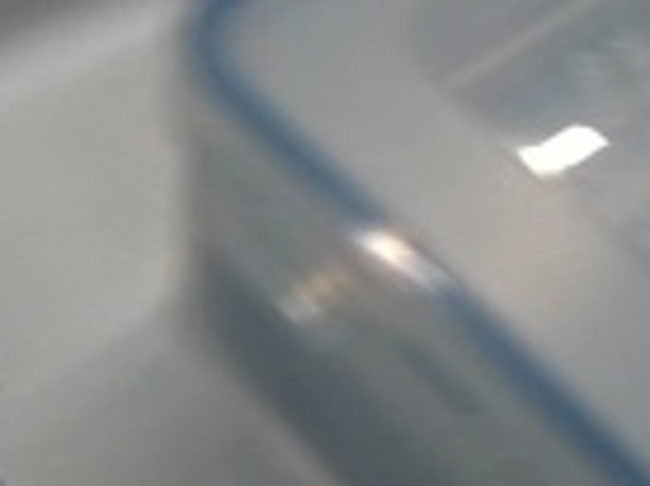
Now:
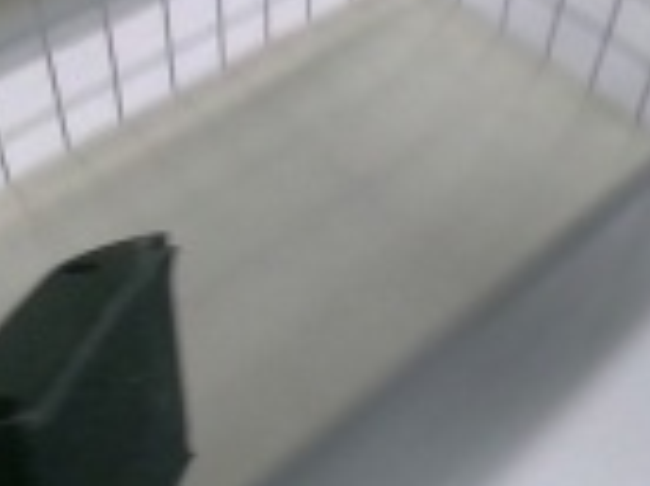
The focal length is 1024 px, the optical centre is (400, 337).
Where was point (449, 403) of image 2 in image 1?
out of view
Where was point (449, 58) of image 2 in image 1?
out of view
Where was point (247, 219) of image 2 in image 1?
out of view
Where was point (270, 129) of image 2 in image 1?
out of view
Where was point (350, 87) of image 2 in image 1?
out of view
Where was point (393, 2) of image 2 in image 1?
out of view
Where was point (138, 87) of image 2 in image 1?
out of view
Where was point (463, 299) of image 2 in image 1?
out of view
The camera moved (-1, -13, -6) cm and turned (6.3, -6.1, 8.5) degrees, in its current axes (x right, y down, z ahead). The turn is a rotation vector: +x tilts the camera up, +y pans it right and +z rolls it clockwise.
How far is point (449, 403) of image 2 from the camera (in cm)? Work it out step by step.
In image 1: out of view, so can't triangulate
Depth ≈ 34.7 cm
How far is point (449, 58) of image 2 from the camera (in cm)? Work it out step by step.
In image 1: out of view, so can't triangulate
Depth ≈ 43.5 cm
